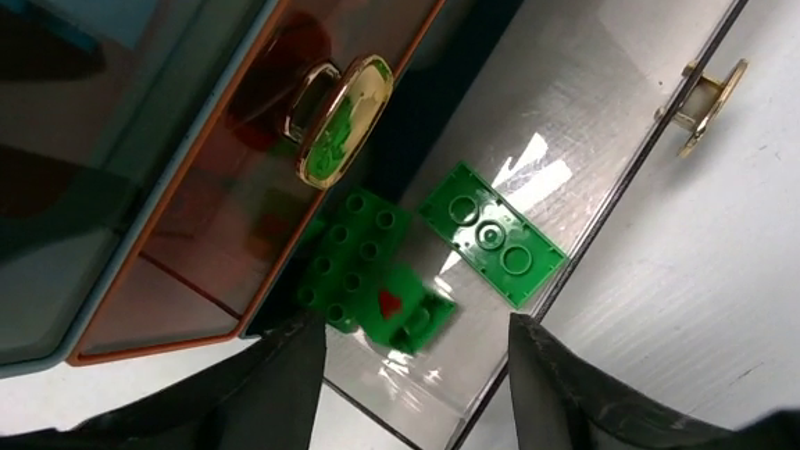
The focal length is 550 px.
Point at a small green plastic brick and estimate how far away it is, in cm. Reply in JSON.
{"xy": [467, 213], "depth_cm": 24.5}
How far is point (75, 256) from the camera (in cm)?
10.5
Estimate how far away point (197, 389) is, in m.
0.090
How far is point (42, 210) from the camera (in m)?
0.094
